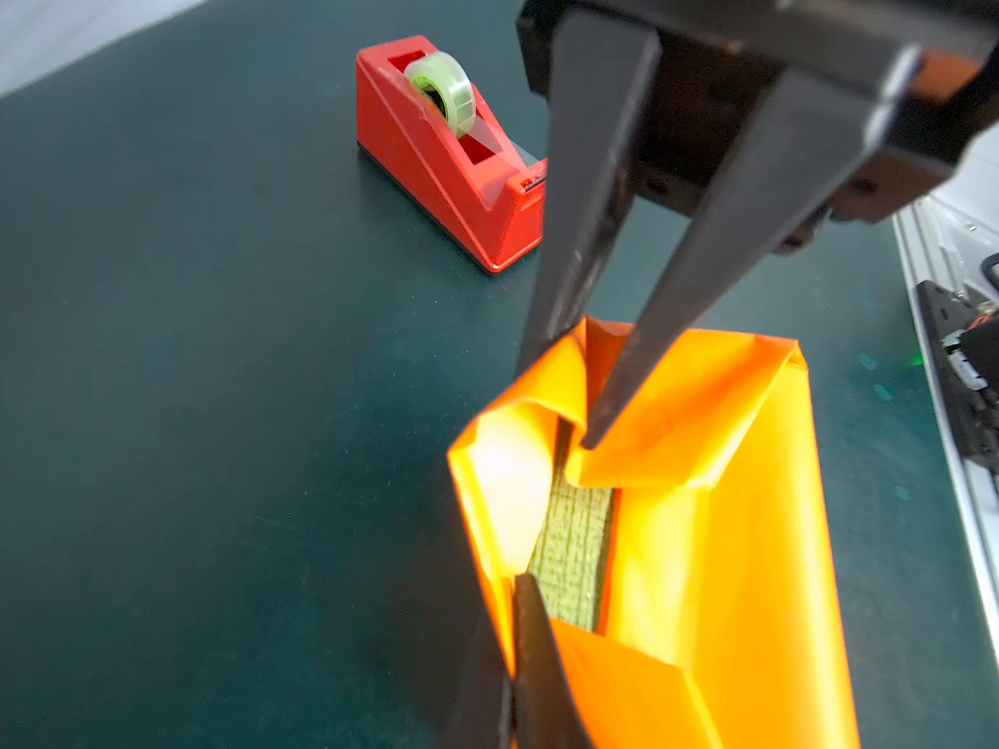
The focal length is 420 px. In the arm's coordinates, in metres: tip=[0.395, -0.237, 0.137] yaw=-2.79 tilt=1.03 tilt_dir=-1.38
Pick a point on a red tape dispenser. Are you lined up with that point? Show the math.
Red tape dispenser: at (448, 150)
Spot straight below the gripper: (444, 627)
Error right in the image ≈ -0.024 m
Error up in the image ≈ 0.241 m
Image right, in the arm's axes = (cos(yaw), sin(yaw)) = (cos(-2.79), sin(-2.79)) = (-0.939, -0.344)
Image up, in the arm's axes = (-sin(yaw), cos(yaw)) = (0.344, -0.939)
Move = error right · image right + error up · image up = -0.024 · (-0.939, -0.344) + 0.241 · (0.344, -0.939) = (0.105, -0.218) m
Goal = tip + move = (0.395, -0.237) + (0.105, -0.218) = (0.500, -0.455) m
Length of the move = √(0.105² + (-0.218)²) = 0.242 m
Lined up (within 0.02 m)? 0.242 ≥ 0.02, so no
